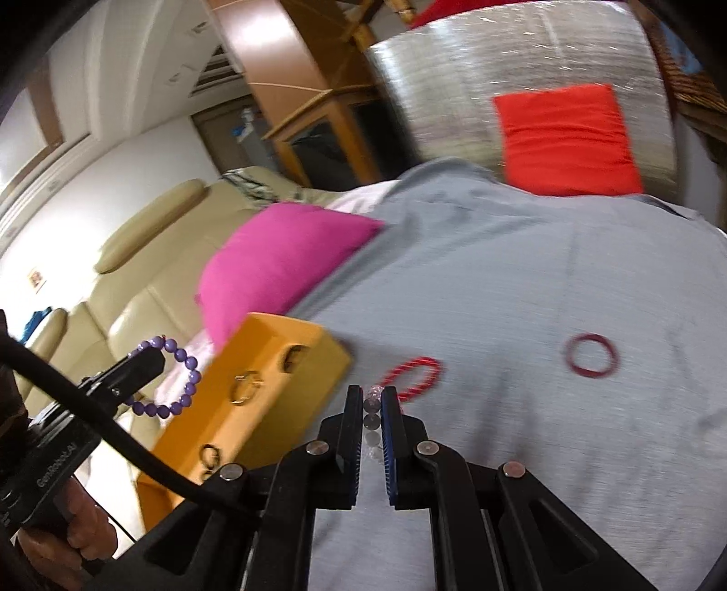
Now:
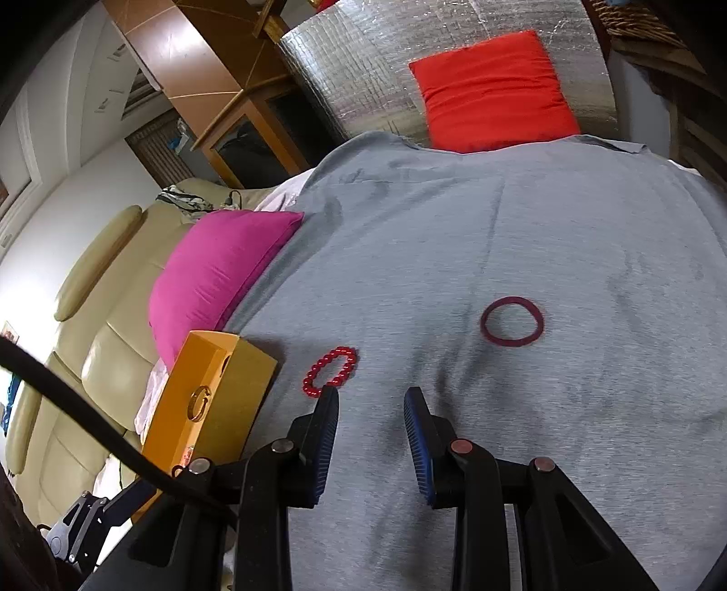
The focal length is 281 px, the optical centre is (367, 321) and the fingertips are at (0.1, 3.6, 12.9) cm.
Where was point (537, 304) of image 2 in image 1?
[610, 343]
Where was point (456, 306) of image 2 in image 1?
[538, 334]
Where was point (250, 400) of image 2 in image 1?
[315, 394]
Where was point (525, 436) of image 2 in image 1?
[596, 455]
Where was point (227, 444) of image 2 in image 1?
[284, 435]
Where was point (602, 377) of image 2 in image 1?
[657, 412]
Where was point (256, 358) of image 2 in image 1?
[333, 352]
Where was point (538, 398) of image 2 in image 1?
[608, 424]
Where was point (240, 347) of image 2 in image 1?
[322, 337]
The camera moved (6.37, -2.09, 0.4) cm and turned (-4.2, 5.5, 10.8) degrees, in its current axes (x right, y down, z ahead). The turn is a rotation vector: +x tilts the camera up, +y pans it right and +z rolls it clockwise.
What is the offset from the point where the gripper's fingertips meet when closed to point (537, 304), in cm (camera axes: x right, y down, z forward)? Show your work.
Match in image 1: (610, 343)
Lens distortion: too large to triangulate
Depth ≈ 20.9 cm
Right of the camera ≈ 14.5 cm
Down from the camera ≈ -1.5 cm
From the fingertips = (right, down, depth) - fingertips = (14.5, -1.5, 20.9) - (0.1, 3.6, 12.9) = (14.4, -5.1, 8.0) cm
Between the fingers? no
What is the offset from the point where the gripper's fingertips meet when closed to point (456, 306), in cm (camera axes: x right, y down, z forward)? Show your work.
Match in image 1: (538, 334)
Lens distortion: too large to triangulate
Depth ≈ 25.4 cm
Right of the camera ≈ 8.3 cm
Down from the camera ≈ -1.4 cm
From the fingertips = (right, down, depth) - fingertips = (8.3, -1.4, 25.4) - (0.1, 3.6, 12.9) = (8.2, -5.0, 12.5) cm
Between the fingers? no
